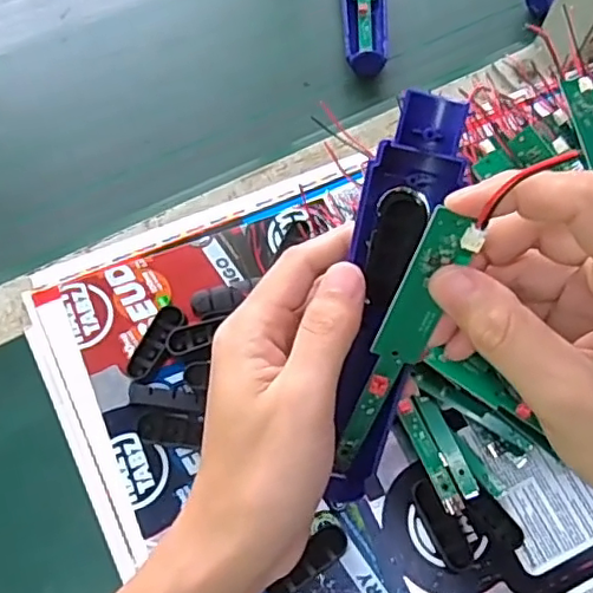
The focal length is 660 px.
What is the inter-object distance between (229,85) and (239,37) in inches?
1.51

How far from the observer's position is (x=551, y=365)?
0.702 feet

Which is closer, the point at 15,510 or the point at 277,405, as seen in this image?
the point at 277,405

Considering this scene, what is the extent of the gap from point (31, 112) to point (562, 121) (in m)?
0.374

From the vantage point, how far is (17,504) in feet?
1.188

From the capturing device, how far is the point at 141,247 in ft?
1.355

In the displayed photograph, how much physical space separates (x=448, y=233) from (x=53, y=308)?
255 millimetres

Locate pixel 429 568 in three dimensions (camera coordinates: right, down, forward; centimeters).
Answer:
(6.9, 14.1, 34.4)

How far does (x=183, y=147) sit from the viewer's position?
0.516 metres

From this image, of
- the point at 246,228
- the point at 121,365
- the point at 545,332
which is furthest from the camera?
the point at 246,228

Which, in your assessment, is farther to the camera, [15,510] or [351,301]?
[15,510]

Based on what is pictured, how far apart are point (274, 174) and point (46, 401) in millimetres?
206

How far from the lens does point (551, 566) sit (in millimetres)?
343

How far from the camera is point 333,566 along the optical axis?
344 mm

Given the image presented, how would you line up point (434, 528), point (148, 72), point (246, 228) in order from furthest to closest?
point (148, 72), point (246, 228), point (434, 528)

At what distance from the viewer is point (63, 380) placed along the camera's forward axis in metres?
0.381

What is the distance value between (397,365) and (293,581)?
14.1 centimetres

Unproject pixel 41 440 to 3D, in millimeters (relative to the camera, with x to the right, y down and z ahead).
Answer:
(-142, 80, 377)

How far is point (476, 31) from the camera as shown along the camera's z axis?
0.538m

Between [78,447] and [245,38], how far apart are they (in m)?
0.327

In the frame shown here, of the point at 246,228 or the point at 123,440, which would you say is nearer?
the point at 123,440

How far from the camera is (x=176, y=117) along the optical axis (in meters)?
0.513

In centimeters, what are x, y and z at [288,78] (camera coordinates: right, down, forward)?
(-0.6, -16.9, 50.7)
